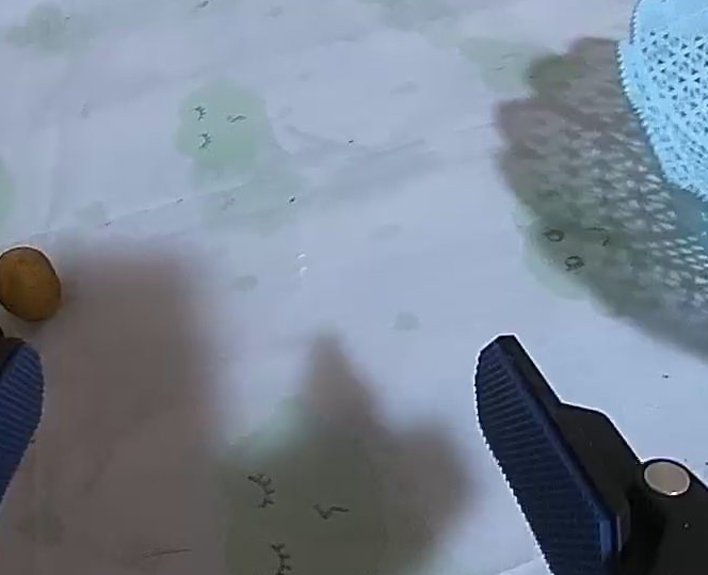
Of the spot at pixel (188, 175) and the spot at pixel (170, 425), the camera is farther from the spot at pixel (188, 175).
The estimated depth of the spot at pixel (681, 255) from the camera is 21.9 centimetres.
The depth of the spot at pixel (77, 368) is 20.6 centimetres.
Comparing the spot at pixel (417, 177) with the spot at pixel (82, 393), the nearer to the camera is the spot at pixel (82, 393).
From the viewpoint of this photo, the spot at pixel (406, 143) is 27.0 centimetres away.
